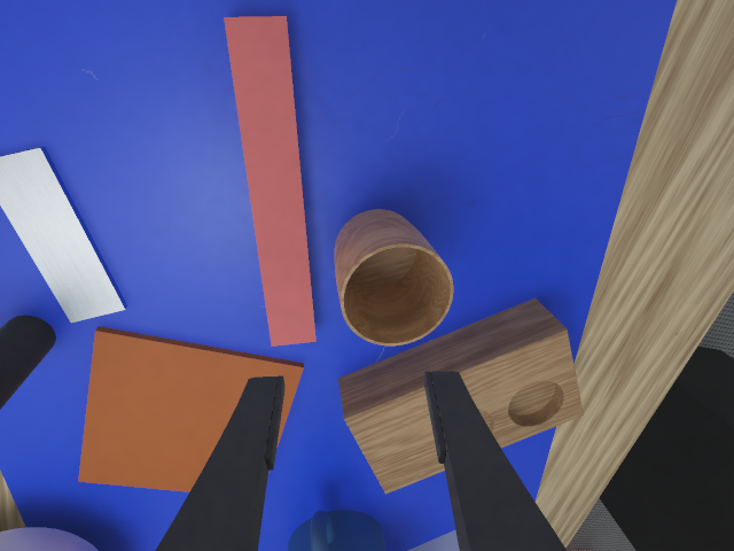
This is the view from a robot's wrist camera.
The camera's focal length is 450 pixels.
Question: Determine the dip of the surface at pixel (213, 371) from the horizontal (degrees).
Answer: 0

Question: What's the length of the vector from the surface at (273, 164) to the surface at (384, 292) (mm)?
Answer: 85

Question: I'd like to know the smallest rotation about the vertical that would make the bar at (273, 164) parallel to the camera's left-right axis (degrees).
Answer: 88

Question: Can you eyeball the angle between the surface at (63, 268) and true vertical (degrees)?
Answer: 90

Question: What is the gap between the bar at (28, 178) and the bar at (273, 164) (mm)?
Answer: 69

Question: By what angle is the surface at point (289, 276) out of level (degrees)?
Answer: 0

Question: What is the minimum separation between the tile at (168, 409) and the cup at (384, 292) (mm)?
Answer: 57

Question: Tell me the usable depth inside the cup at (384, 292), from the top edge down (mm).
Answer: 49

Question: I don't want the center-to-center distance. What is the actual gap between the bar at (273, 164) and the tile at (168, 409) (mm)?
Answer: 15

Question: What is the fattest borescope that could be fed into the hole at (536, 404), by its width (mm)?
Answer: 33

